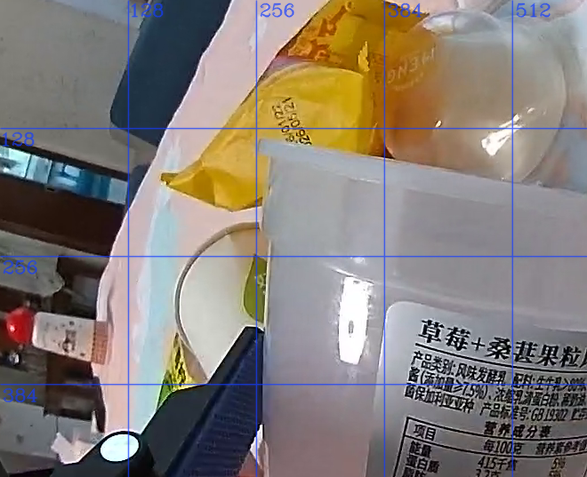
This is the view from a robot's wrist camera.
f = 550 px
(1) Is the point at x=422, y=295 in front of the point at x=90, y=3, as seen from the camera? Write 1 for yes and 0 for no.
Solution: 1
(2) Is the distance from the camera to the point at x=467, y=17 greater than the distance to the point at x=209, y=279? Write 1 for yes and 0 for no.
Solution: 0
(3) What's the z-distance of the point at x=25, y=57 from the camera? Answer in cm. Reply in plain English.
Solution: Close to 177.0cm.
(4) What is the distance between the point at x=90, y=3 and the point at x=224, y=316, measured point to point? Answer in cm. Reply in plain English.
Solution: roughly 178.9cm
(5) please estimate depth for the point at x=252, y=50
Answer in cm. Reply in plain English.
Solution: 46.7cm or so.
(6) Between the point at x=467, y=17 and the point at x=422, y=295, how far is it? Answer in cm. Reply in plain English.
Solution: Close to 12.2cm.
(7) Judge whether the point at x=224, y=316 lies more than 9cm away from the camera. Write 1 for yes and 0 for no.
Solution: 1
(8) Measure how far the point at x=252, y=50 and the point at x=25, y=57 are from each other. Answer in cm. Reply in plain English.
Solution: My estimate is 169.6cm.
